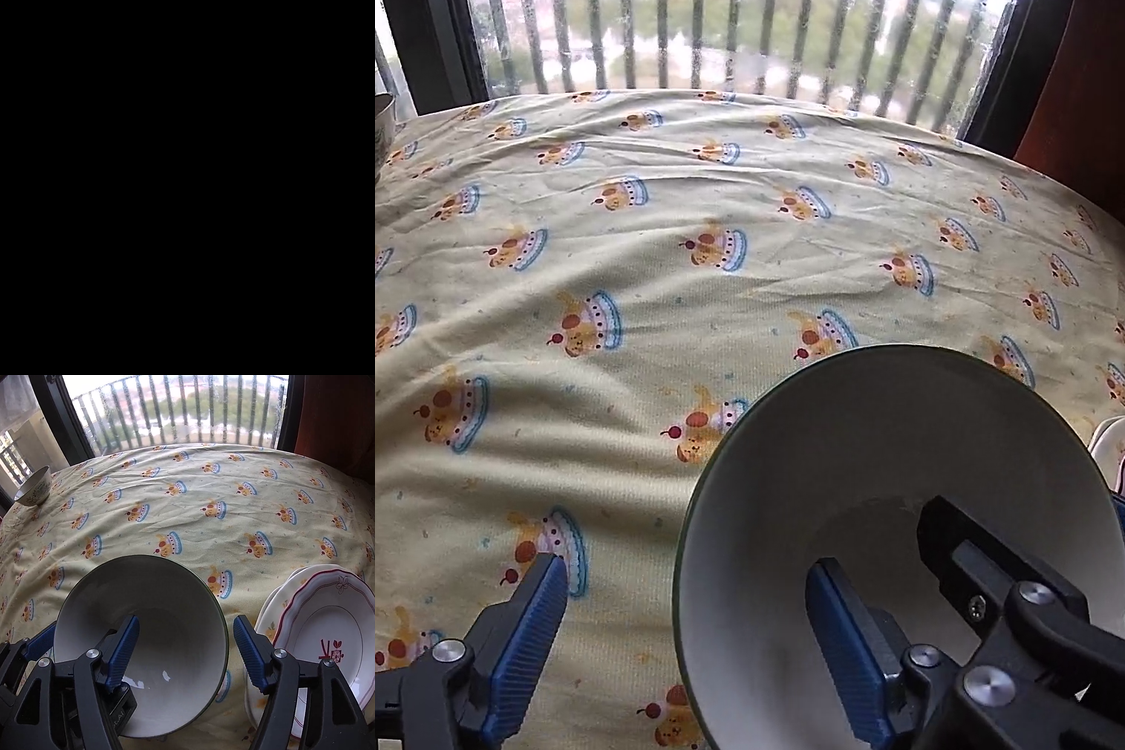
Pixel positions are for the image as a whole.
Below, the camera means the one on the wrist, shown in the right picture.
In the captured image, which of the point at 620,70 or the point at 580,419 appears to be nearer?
the point at 580,419

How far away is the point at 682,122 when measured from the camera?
0.34 m

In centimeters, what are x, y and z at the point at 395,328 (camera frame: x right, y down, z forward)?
(-19.3, -3.4, 19.8)

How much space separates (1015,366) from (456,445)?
0.984 ft

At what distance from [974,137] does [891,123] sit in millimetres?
279

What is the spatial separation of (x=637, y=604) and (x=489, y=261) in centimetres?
20.6

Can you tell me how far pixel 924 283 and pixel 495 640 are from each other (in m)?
0.28

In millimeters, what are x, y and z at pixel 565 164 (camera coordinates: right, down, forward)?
(-127, -159, 291)

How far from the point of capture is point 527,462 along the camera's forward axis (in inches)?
6.66

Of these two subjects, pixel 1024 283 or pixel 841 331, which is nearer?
pixel 841 331

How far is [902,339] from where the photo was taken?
0.780ft

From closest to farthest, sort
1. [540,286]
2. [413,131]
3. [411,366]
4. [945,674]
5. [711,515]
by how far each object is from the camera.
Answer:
1. [945,674]
2. [711,515]
3. [411,366]
4. [540,286]
5. [413,131]

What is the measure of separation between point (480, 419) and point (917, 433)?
175 mm

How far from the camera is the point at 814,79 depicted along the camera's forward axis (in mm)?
1721

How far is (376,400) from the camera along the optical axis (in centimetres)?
16.3

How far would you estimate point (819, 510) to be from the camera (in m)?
0.13

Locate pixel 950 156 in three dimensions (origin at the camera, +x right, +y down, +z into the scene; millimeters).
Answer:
(203, -220, 385)

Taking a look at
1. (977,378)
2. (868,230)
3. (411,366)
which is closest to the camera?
(977,378)

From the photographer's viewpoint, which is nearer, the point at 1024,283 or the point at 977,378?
the point at 977,378

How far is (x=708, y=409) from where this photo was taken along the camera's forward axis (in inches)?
7.76

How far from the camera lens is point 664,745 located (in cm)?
12.1

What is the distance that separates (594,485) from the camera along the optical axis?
16.9 centimetres

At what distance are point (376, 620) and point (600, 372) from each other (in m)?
0.15
